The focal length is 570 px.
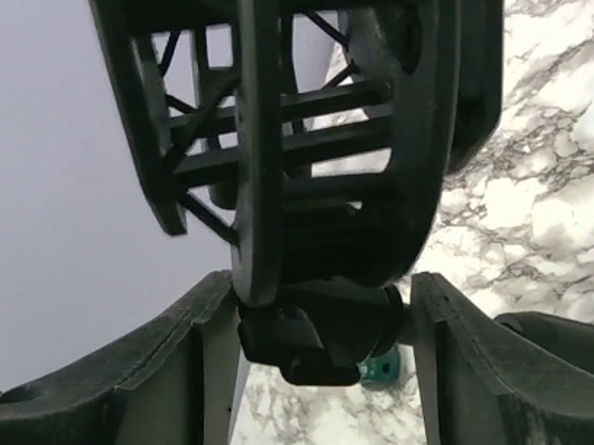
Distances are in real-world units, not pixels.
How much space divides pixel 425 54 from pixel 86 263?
0.747 m

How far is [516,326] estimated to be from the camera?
0.165 meters

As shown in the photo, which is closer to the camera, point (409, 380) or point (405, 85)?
point (405, 85)

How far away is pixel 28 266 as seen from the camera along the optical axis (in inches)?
29.41

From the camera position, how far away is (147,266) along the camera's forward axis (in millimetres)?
797

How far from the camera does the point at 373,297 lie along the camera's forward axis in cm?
14.7

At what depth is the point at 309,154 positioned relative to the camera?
3.89 inches

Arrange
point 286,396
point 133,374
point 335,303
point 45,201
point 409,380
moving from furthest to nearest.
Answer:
point 45,201 → point 286,396 → point 409,380 → point 335,303 → point 133,374

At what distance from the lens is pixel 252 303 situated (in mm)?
104

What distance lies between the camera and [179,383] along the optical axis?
0.302 ft

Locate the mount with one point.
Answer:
[306, 79]

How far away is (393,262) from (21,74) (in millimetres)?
778

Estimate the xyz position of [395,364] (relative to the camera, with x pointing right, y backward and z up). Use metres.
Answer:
(0.081, -0.464, -0.116)

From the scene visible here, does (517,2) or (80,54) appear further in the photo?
(80,54)

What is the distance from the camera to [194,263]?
2.686ft

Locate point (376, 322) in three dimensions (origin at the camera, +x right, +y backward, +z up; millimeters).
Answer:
(20, -146, -26)
